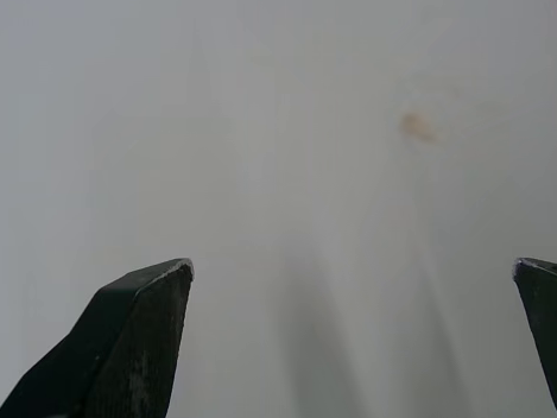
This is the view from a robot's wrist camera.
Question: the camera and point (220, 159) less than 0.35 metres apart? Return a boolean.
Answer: true

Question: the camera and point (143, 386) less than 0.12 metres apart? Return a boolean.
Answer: true

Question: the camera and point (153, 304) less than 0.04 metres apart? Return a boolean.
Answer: false

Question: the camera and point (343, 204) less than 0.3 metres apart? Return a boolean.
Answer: true

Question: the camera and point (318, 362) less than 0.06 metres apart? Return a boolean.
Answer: false

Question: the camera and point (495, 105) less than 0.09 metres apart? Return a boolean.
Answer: false

